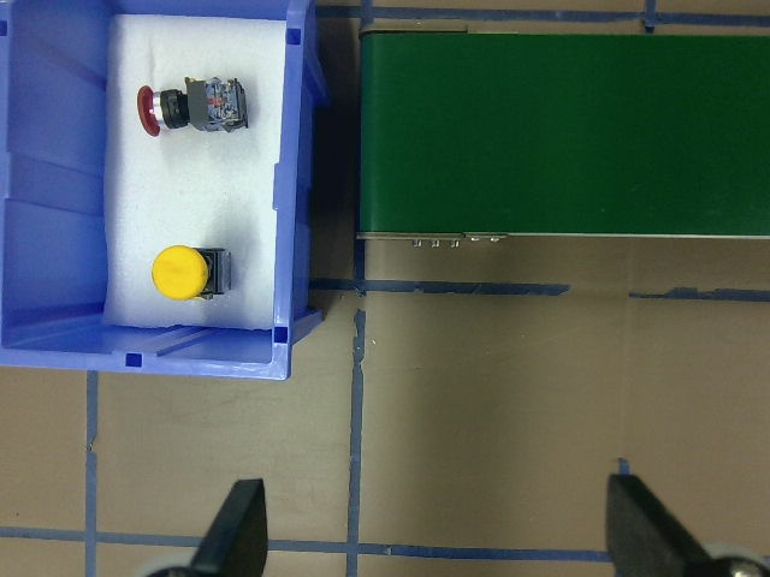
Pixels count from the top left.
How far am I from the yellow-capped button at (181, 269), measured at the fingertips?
Roughly 11.1 in
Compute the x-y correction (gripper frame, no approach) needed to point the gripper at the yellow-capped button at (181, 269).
Left: 6.2 in; up: 1.8 in
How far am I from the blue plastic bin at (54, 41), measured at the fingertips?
Roughly 16.5 in
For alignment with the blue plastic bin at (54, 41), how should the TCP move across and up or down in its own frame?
Left: 10.0 in; up: 8.2 in
